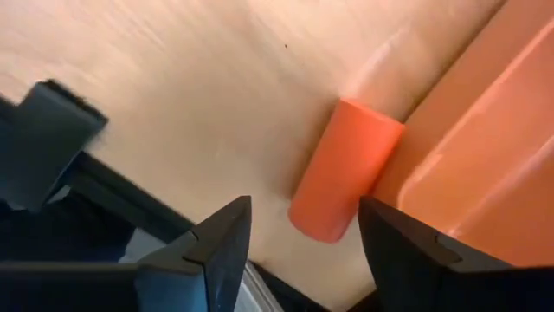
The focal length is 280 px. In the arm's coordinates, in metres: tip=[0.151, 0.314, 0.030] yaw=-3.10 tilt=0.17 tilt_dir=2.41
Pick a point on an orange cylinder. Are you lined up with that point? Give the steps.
Orange cylinder: at (344, 170)
Going straight down, the gripper lands at: (297, 178)
Error right in the image ~ 0.017 m
Error up in the image ~ 0.009 m
Image right, in the arm's axes = (cos(yaw), sin(yaw)) = (cos(-3.10), sin(-3.10)) = (-0.999, -0.042)
Image up, in the arm's axes = (-sin(yaw), cos(yaw)) = (0.042, -0.999)
Move = error right * image right + error up * image up = 0.017 * (-0.999, -0.042) + 0.009 * (0.042, -0.999) = (-0.017, -0.010) m
New position = tip + move = (0.151, 0.314) + (-0.017, -0.010) = (0.134, 0.304) m
Distance to move = sqrt((-0.017)**2 + (-0.010)**2) = 0.01972 m
Lined up (within 0.02 m)? 0.01972 < 0.02, so yes
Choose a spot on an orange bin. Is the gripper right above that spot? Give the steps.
Orange bin: at (485, 165)
Going straight down, the gripper lands at: (297, 178)
Error right in the image ~ 0.102 m
Error up in the image ~ -0.005 m (measured in the arm's xy plane; from this camera angle, the point appears above the landing spot)
Image right, in the arm's axes = (cos(yaw), sin(yaw)) = (cos(-3.10), sin(-3.10)) = (-0.999, -0.042)
Image up, in the arm's axes = (-sin(yaw), cos(yaw)) = (0.042, -0.999)
Move = error right * image right + error up * image up = 0.102 * (-0.999, -0.042) + (-0.005) * (0.042, -0.999) = (-0.102, 0.001) m
New position = tip + move = (0.151, 0.314) + (-0.102, 0.001) = (0.049, 0.315) m
Distance to move = sqrt((-0.102)**2 + 0.001**2) = 0.102 m
Lined up (within 0.02 m)? 0.102 >= 0.02, so no
